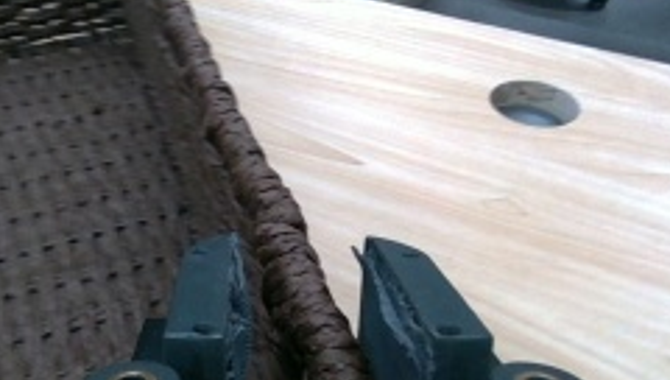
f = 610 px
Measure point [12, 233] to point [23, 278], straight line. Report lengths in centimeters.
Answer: 2.9
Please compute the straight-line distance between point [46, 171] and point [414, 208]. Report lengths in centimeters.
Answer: 18.1
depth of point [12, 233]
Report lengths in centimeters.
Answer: 25.3
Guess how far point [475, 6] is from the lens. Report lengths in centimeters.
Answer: 187.5
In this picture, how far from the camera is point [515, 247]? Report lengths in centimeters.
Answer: 28.6
